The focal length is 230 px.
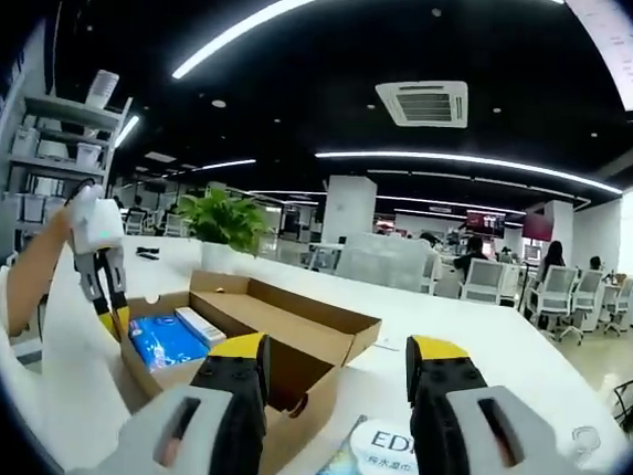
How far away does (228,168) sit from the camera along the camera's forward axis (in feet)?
16.705

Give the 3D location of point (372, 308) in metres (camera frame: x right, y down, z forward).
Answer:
(0.178, 0.228, 0.702)

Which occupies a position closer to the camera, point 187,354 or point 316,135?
point 187,354

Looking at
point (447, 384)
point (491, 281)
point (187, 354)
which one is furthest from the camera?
point (491, 281)

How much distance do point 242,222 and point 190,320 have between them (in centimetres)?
55.9

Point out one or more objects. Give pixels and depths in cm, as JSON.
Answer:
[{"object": "blue pack", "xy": [166, 339], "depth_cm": 23.9}]

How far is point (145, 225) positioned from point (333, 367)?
5750 millimetres

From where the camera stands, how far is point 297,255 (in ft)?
16.717

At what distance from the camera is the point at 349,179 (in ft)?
16.106

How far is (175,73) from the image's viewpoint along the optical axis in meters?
1.883

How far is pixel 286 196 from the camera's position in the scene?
5083mm

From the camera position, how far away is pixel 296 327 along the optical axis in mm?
334

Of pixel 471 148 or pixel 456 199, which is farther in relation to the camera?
pixel 456 199

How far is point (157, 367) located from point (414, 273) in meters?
1.078

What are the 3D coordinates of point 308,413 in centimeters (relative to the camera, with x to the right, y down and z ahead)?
(-0.9, 15.7, 16.4)

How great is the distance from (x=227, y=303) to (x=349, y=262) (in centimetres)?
92.6

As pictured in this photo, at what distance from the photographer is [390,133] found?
299.3 centimetres

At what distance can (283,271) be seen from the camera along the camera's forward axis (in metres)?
1.135
